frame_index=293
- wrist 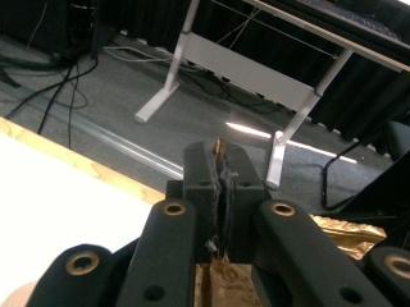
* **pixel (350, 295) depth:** 5 cm
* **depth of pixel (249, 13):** 162 cm
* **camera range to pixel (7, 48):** 140 cm
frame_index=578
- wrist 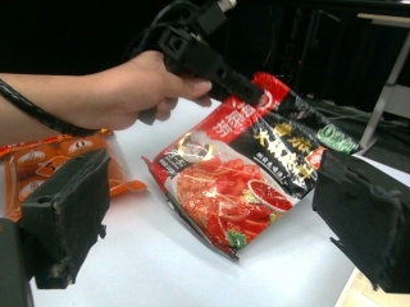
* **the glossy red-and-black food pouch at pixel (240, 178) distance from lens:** 31 cm
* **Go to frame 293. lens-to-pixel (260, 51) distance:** 174 cm
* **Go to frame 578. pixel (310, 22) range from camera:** 143 cm
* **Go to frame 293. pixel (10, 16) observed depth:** 113 cm
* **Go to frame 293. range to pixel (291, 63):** 177 cm
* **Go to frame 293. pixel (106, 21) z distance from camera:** 155 cm
